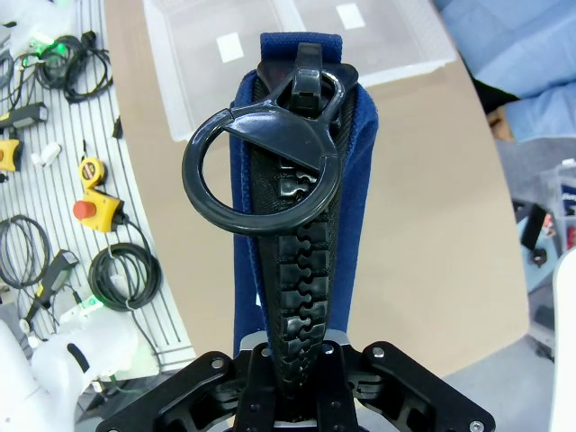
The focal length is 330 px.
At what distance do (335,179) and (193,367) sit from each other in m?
0.074

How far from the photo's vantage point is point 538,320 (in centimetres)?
135.8

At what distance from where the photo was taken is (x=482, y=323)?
491 millimetres

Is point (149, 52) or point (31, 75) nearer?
point (149, 52)

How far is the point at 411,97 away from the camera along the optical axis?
1.564 ft

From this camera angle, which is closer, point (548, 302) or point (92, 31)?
point (92, 31)

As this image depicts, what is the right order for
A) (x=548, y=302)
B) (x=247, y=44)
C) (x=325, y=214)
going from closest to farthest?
(x=325, y=214), (x=247, y=44), (x=548, y=302)

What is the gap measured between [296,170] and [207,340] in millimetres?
496

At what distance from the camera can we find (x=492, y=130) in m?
0.537

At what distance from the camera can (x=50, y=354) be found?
1.349 feet

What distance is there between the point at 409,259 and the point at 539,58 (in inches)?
15.82

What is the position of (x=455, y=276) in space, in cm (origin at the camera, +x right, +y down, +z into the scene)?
(27.7, 9.0, 48.9)

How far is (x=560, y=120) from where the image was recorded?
403 mm

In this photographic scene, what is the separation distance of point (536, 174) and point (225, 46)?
1.647 m

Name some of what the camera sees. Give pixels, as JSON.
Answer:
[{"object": "pouch", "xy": [245, 271]}]

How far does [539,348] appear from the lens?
1378mm

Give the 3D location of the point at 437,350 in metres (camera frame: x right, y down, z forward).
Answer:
(0.258, 0.222, 0.496)

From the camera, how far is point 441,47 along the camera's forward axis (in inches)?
15.96
